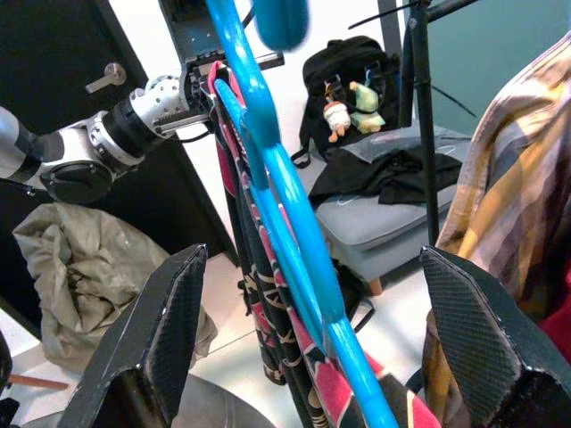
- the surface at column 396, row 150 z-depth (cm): 102.6
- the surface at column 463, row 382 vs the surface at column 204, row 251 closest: surface at column 463, row 382
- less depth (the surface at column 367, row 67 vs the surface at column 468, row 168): surface at column 468, row 168
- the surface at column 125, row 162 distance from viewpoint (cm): 39.0
